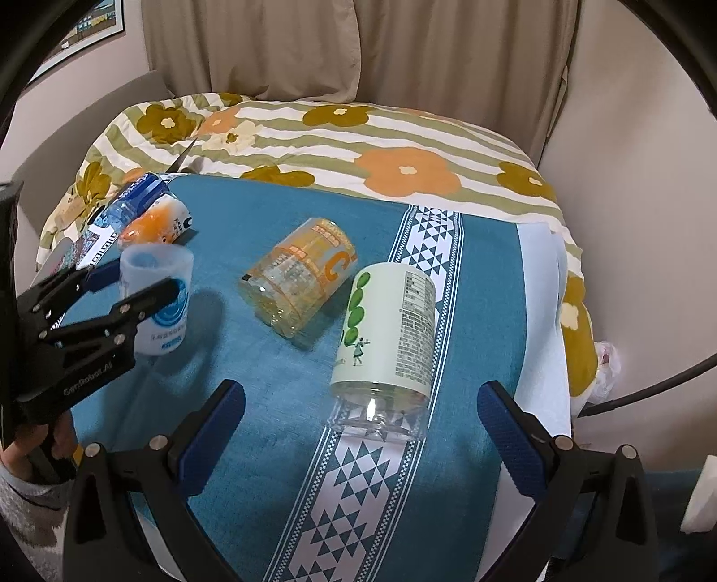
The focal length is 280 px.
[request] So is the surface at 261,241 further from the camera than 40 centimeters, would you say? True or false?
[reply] False.
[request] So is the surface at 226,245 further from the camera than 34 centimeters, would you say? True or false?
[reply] False.
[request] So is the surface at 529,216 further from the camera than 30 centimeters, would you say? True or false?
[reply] True.
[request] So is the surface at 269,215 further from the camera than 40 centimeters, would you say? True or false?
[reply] False.
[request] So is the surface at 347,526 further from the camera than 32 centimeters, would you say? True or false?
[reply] False.
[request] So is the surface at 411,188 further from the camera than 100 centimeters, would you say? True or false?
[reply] False.
